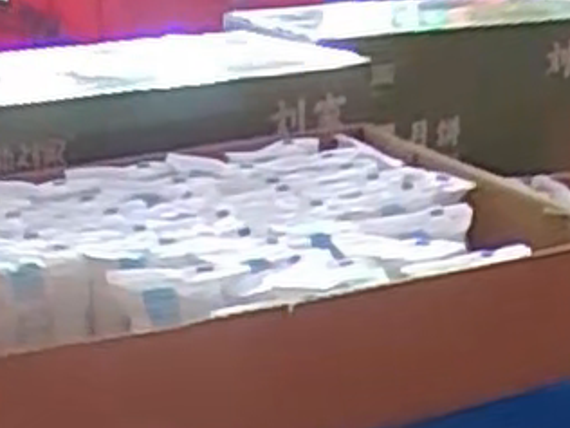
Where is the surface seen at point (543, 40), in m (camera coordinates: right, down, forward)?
(0.293, -0.197, 1.385)

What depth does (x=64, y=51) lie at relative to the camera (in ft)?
3.807

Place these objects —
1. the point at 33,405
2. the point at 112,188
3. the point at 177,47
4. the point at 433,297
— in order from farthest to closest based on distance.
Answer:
1. the point at 177,47
2. the point at 112,188
3. the point at 433,297
4. the point at 33,405

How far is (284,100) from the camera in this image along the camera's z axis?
41.88 inches

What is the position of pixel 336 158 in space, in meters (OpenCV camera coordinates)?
(0.040, -0.044, 0.953)

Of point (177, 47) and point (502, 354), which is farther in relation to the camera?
point (177, 47)

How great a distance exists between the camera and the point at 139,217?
802mm

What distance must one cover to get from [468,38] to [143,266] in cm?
71.7

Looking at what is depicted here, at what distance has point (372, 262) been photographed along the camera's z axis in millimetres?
762

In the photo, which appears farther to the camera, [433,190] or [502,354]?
[433,190]

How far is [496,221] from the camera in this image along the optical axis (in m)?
0.863

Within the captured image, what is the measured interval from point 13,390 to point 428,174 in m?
0.448

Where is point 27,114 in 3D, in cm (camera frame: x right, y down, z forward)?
(-20.6, -8.0, 94.4)

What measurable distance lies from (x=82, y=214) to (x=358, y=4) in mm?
718

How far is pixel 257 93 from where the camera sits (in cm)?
108.1

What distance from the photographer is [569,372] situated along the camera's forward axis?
0.771 meters

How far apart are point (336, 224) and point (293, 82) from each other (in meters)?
0.311

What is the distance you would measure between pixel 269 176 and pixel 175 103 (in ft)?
0.618

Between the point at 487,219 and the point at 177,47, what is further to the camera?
the point at 177,47

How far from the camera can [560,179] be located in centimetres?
128.4

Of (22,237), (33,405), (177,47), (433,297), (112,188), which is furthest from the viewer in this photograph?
(177,47)

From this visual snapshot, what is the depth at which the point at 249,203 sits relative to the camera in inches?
33.35

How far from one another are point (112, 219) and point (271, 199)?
12.2 cm
